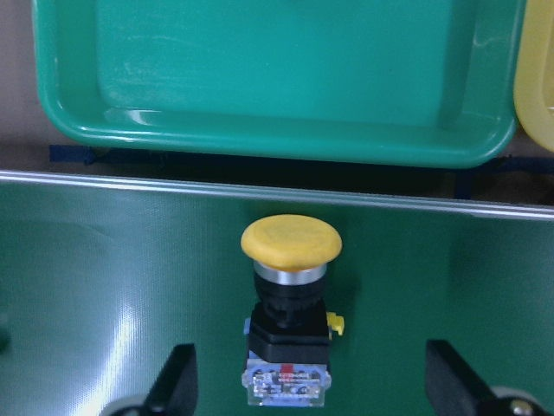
In the plane normal to the approach direction, the tool must move to align with the yellow button at pixel column 287, row 242 by 0 inches left and 2 inches up.
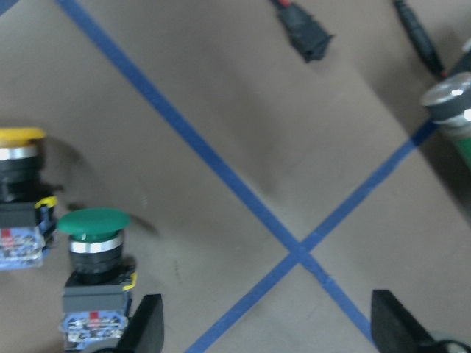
In the plane normal to the approach direction, the tool must move to align with the green button at pixel column 90, row 224 by 4 inches left and 1 inch up.
